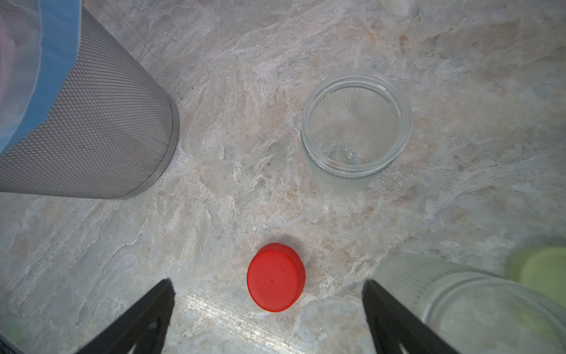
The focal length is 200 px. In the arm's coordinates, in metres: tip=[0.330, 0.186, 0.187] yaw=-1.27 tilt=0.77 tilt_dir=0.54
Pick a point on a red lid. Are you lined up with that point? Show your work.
Red lid: at (276, 269)
Going straight down, the gripper lands at: (300, 258)
Gap right in the picture ≈ -0.028 m
Gap up in the picture ≈ -0.011 m
Picture right, in the arm's axes = (cos(yaw), sin(yaw)) = (cos(-1.27), sin(-1.27)) = (0.296, -0.955)
Picture up, in the arm's axes = (-sin(yaw), cos(yaw)) = (0.955, 0.296)
Move = gap right × picture right + gap up × picture up = -0.028 × (0.296, -0.955) + (-0.011) × (0.955, 0.296) = (-0.019, 0.023) m
Goal = tip + move = (0.330, 0.186) + (-0.019, 0.023) = (0.311, 0.209) m
Distance to move = √((-0.019)² + 0.023²) = 0.030 m
Lined up (within 0.02 m)? 0.030 ≥ 0.02, so no
